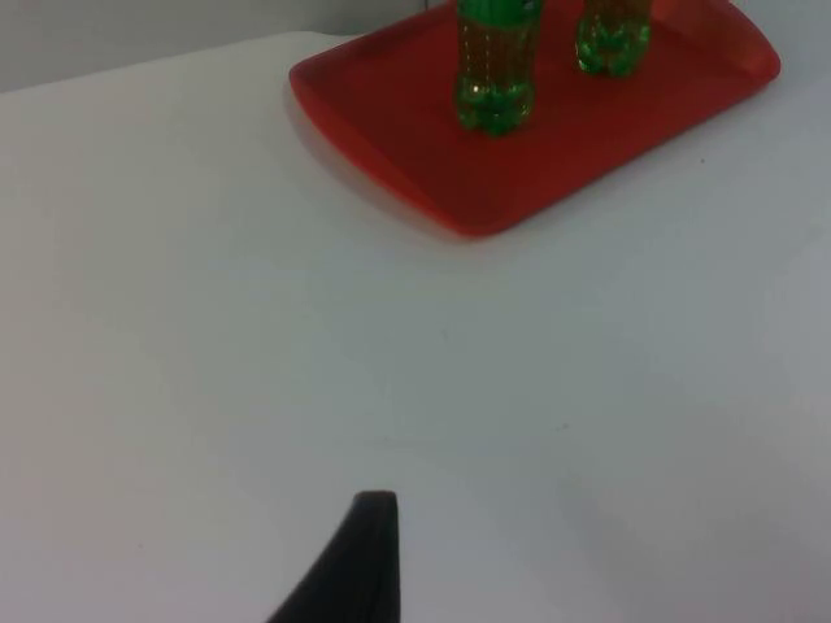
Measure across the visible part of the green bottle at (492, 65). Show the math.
Physical size ≈ 5.6 cm
Edge pixels: (458, 65), (532, 67)
Apparent size = sqrt((532 - 458)^2 + (67 - 65)^2) = 74 px
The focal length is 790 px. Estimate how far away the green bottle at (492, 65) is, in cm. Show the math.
Distance from the camera = focal length * physical size / apparent size = 790 * 5.6 / 74 = 59.8 cm
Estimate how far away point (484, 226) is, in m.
0.559
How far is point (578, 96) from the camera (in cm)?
66.7
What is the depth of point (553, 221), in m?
0.577
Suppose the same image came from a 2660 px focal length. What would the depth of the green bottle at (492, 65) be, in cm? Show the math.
Distance from the camera = focal length * physical size / apparent size = 2660 * 5.6 / 74 = 201.3 cm
